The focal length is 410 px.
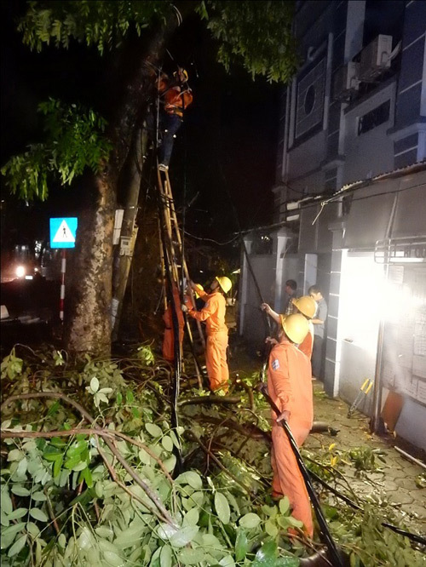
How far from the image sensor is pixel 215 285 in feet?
23.2

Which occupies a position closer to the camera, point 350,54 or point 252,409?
point 252,409

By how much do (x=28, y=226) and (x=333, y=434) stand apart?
13203 millimetres

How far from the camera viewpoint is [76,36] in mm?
3273

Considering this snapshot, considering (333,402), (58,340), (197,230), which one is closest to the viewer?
(58,340)

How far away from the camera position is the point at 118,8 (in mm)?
3283

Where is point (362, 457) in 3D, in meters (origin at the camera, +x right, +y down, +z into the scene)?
(1.83, 2.14, 5.04)

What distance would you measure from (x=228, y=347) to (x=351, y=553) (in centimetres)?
829

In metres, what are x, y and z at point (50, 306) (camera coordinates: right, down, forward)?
(-5.06, 0.73, 12.80)

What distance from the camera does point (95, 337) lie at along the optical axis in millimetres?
4668

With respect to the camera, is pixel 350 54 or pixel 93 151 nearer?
pixel 93 151

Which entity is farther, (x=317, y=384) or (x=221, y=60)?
(x=317, y=384)

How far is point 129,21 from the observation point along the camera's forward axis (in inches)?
147

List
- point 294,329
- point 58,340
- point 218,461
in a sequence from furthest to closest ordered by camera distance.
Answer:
point 58,340
point 294,329
point 218,461

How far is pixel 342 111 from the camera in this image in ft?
29.3

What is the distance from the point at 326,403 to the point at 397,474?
231cm

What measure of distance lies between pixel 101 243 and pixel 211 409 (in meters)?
2.32

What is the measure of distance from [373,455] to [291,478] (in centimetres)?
220

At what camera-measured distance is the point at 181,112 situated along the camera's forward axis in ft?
21.5

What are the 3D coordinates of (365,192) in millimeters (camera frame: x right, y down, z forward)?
(2436, -1446, 6547)

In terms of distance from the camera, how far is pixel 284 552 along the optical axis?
2.62 meters

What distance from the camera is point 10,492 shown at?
238cm

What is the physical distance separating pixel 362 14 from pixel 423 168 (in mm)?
5564
